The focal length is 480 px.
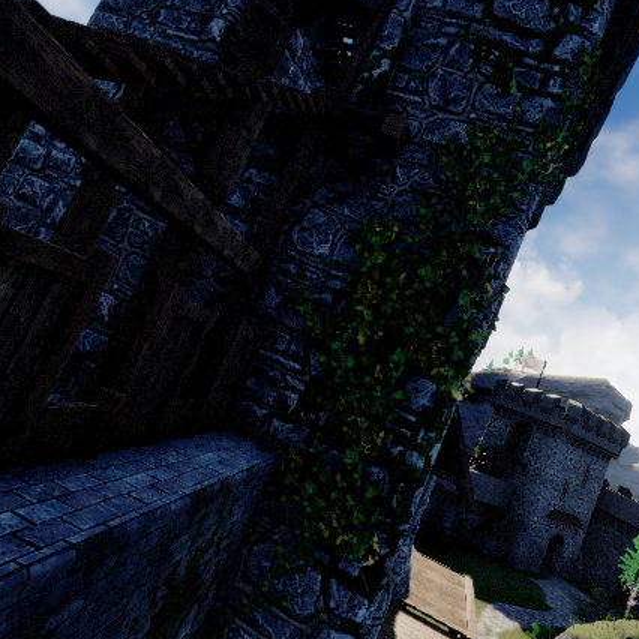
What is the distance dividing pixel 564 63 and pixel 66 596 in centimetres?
916

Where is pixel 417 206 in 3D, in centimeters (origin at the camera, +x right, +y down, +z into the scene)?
(161, -183, 752)

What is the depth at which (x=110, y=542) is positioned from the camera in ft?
11.5

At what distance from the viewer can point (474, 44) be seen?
7.87m

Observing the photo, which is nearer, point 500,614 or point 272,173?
point 272,173

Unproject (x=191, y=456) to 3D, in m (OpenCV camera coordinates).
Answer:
(-1.41, 1.55, 5.72)

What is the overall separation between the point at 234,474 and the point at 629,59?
1347 centimetres

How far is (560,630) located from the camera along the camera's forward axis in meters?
32.5

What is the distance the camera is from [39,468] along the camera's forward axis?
398 cm

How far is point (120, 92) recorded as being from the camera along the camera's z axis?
9.74 meters

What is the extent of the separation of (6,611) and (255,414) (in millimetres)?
5032

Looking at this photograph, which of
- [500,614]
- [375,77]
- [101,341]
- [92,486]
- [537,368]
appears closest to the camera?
[92,486]

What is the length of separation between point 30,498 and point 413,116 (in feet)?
24.1

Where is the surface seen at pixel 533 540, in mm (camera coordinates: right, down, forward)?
(21783, 22308, 47145)

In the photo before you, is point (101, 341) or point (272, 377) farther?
point (101, 341)

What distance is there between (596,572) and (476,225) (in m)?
61.9

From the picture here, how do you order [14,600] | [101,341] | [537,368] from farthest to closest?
[537,368] > [101,341] > [14,600]

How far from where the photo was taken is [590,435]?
159 feet

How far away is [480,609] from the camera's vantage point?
32289mm

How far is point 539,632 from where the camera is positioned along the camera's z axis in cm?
2880

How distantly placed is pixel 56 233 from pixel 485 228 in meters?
5.85

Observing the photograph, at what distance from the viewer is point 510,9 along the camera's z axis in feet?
25.6

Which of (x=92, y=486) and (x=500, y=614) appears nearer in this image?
(x=92, y=486)
